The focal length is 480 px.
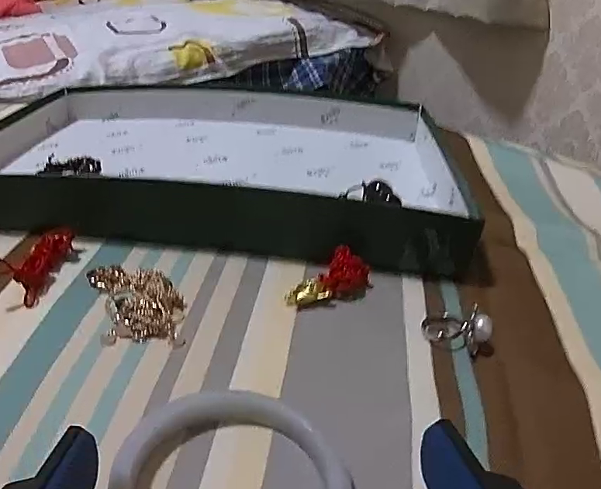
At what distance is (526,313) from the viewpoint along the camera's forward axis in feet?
0.69

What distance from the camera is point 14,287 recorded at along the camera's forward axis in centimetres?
19.5

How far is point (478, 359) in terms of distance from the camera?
181 millimetres

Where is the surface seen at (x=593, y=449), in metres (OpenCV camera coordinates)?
(0.113, 0.071, 0.141)

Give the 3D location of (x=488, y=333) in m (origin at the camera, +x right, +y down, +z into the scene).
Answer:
(0.077, 0.034, 0.180)

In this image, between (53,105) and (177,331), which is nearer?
(177,331)

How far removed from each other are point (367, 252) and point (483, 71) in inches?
32.13

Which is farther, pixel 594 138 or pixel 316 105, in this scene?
pixel 594 138

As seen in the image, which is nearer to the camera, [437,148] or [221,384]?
[221,384]

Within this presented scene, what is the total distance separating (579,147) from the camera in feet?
2.52

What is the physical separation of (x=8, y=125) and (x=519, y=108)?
85.7 centimetres

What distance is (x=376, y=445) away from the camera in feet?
0.47

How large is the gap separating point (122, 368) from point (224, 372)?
0.04 m

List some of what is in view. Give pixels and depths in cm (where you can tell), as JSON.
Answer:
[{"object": "gold chain", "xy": [140, 304]}, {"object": "green tray", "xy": [195, 223], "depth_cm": 22.4}, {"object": "ring", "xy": [454, 327]}]

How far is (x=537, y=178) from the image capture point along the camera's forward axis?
1.202ft

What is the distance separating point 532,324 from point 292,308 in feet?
0.37

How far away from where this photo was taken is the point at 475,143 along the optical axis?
1.322 feet

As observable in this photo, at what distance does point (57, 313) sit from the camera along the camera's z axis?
7.17 inches
